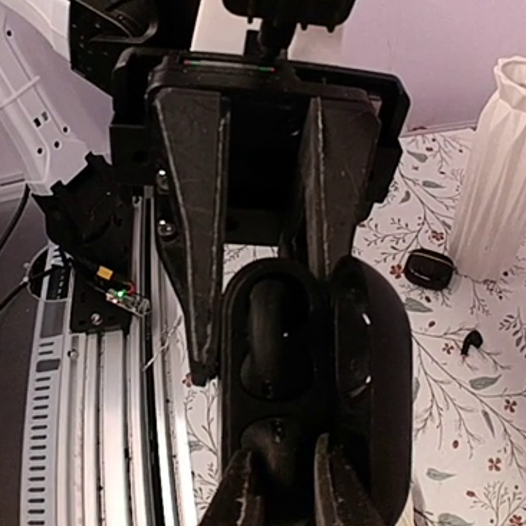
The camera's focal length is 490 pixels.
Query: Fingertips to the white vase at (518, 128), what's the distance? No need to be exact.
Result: Roughly 37 centimetres
